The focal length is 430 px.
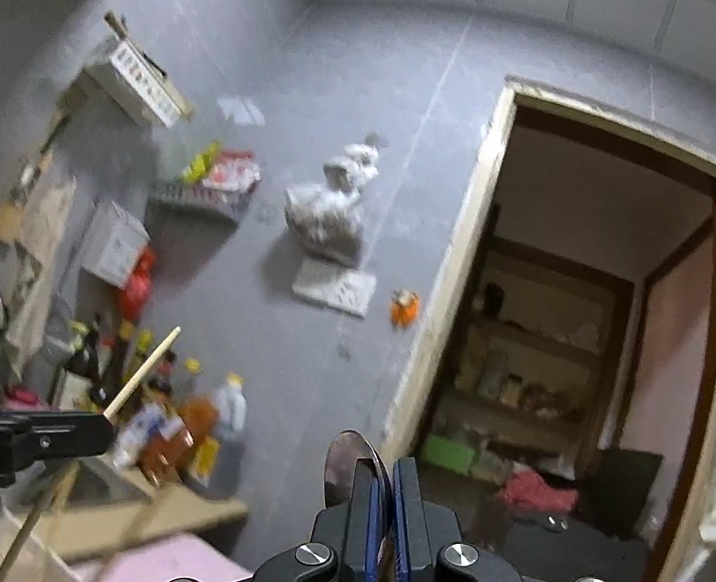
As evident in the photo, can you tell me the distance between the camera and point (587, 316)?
2018 millimetres

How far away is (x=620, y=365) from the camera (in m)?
1.779

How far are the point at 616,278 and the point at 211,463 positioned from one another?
215.3cm

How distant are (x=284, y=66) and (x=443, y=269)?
0.875m

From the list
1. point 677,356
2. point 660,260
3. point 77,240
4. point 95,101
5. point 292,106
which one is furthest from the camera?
point 660,260

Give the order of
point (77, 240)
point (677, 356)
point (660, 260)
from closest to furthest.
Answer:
point (77, 240)
point (677, 356)
point (660, 260)

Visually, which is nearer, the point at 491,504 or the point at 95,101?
the point at 95,101

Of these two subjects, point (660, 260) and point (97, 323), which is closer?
point (97, 323)

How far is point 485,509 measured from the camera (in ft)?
4.355

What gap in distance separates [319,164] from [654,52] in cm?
114.4

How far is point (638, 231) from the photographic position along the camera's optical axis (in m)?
1.844

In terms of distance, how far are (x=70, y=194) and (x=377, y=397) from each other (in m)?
0.789

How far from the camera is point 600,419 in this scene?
1.729m

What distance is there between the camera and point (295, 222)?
2.927 feet

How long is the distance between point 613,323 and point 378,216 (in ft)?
5.201

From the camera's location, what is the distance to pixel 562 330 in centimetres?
203.5

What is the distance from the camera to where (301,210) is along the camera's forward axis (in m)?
0.890

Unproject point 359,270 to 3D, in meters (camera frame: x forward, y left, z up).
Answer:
(0.914, -0.004, 0.044)

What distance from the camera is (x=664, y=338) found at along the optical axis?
1428 millimetres

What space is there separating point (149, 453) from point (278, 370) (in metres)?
0.322

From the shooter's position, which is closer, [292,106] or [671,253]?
[292,106]

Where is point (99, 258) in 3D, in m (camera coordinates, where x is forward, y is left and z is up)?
(0.833, 0.580, 0.095)

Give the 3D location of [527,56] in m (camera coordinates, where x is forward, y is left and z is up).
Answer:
(1.059, -0.482, 0.719)
